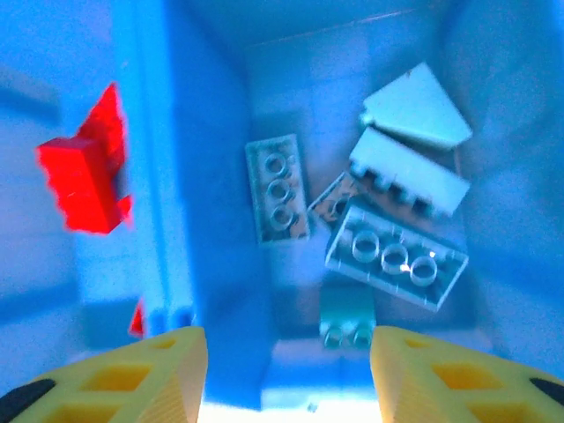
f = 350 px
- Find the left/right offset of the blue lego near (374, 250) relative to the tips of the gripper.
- 45 millimetres right
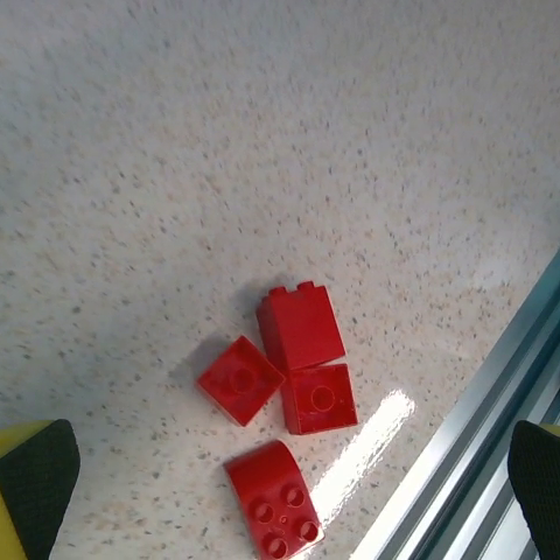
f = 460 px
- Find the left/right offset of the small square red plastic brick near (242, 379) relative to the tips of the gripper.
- 25 millimetres left
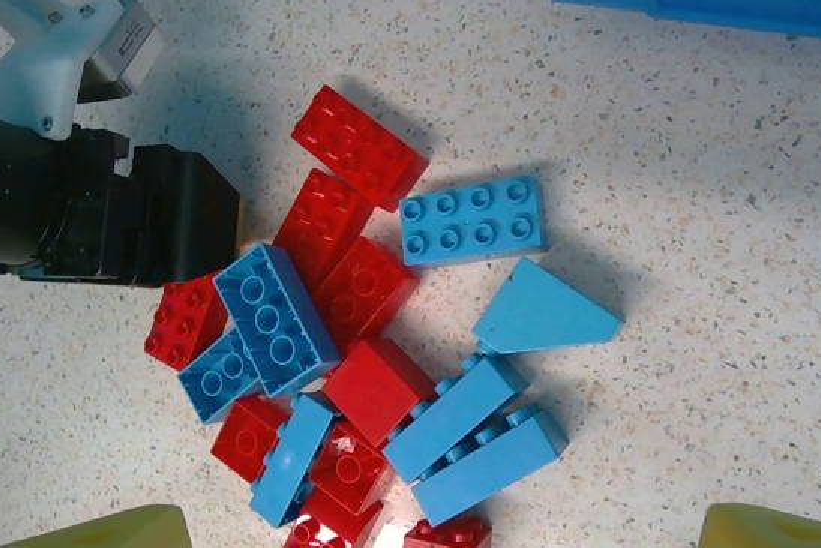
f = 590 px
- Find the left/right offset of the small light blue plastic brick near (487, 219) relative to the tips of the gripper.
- 21 millimetres right
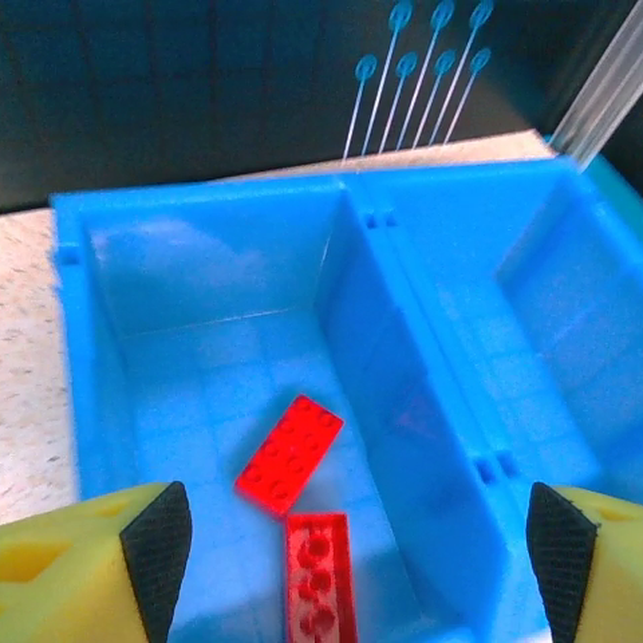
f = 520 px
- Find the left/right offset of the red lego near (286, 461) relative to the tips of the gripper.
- 40 millimetres left
